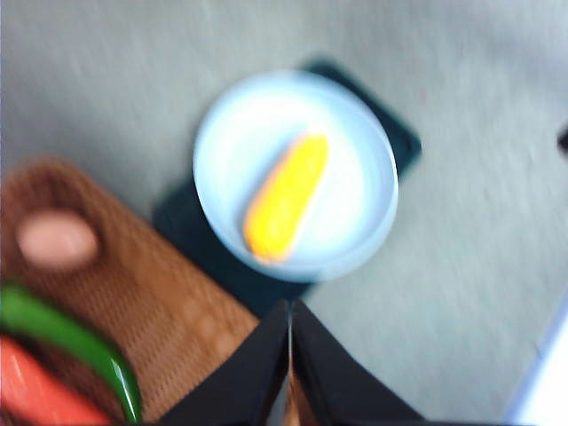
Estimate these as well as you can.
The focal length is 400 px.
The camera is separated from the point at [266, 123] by 43.7 centimetres.
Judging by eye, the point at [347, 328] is 38.7 centimetres from the camera.
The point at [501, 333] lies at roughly 41.2 centimetres from the camera.
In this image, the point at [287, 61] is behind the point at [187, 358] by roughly 11.8 centimetres.
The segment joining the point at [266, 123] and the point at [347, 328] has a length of 22.9 centimetres.
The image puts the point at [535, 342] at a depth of 41.4 centimetres.
